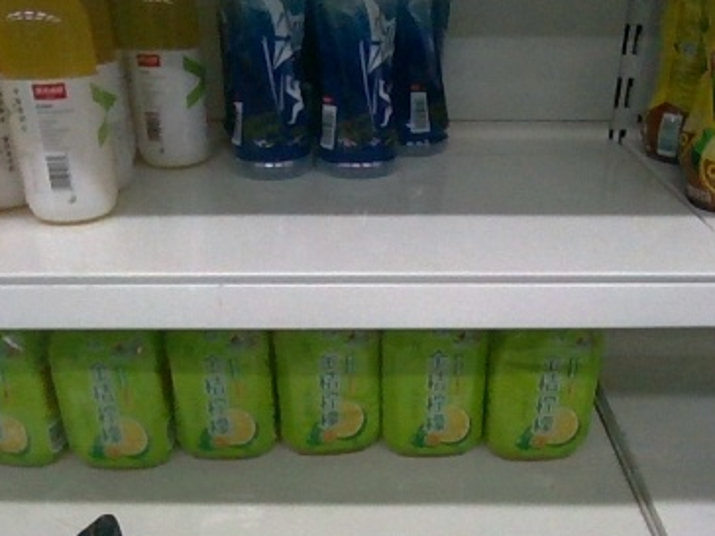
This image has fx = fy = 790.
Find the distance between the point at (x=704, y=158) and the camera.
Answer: 0.604 meters.
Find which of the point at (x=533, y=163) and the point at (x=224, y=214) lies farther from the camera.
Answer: The point at (x=533, y=163).
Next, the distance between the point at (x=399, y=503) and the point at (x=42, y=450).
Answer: 0.339 meters.
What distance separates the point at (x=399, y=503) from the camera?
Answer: 0.684 meters.
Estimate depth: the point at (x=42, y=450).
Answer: 0.725 meters.
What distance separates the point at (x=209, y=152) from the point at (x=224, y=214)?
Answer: 0.156 meters.
